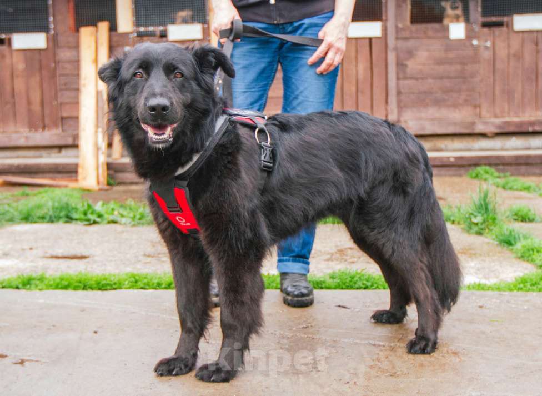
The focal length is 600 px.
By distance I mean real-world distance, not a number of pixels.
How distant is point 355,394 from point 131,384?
33.9 inches

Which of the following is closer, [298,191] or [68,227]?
[298,191]

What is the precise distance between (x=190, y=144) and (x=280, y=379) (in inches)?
39.1

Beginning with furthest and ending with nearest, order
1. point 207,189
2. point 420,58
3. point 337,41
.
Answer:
point 420,58 → point 337,41 → point 207,189

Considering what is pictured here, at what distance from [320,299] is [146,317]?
3.12 ft

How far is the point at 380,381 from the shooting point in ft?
7.57

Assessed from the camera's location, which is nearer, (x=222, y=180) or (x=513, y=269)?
(x=222, y=180)

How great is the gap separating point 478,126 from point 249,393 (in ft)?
22.9

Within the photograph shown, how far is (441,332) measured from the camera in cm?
284

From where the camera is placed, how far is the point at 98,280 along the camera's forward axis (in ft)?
12.1

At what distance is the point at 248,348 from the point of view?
2.47 metres

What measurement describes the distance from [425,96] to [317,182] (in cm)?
622

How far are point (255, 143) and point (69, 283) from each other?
1.78 metres

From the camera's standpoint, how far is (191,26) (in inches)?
315

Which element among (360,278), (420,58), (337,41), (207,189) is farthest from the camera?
(420,58)

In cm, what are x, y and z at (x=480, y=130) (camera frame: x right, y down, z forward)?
(292, -93, 834)

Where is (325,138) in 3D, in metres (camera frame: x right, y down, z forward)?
(0.25, -0.27, 2.73)

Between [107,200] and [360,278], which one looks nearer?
[360,278]

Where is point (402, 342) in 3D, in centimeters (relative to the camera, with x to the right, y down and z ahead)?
(61, 66, 276)

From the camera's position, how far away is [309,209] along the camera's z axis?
2.70 metres

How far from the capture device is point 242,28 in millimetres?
3035

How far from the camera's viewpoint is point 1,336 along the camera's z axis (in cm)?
282

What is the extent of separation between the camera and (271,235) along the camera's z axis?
2.63 meters
